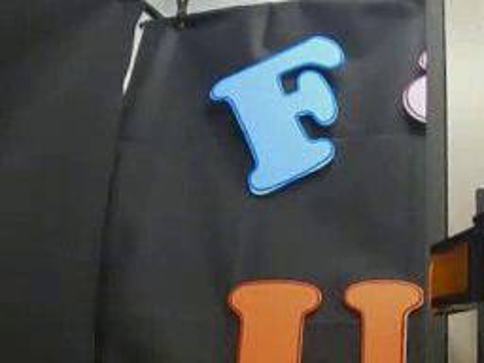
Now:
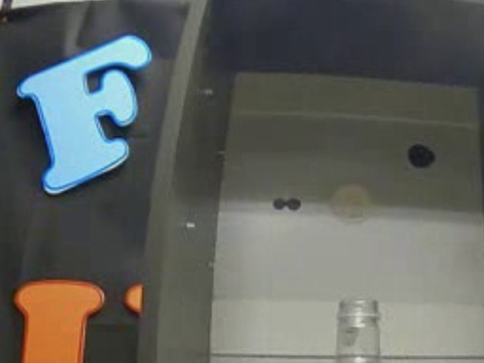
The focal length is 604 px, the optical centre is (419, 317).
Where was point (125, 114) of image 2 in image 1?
[327, 114]
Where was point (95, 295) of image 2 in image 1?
[311, 295]
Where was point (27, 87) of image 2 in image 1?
[220, 91]
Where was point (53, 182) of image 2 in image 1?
[259, 183]
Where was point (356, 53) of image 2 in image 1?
out of view
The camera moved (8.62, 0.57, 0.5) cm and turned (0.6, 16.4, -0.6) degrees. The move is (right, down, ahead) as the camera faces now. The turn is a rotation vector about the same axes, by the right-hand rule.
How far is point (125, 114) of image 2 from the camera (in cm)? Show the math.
Same point in image 1: (327, 114)
Lens distortion: too large to triangulate
Depth by eye ≈ 95.5 cm
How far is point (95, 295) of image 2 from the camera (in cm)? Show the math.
Same point in image 1: (311, 295)
Lens distortion: too large to triangulate
Depth by eye ≈ 85.5 cm
